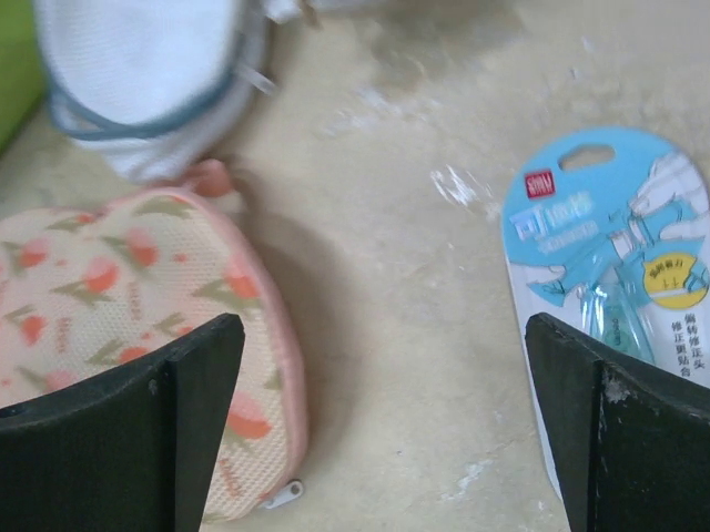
what sideways move puts the gripper in line with the laundry bag at (87, 285)?
Answer: Left: 6.8 inches
would 7 inches of forward travel leave the gripper short of the laundry bag at (87, 285)
Answer: No
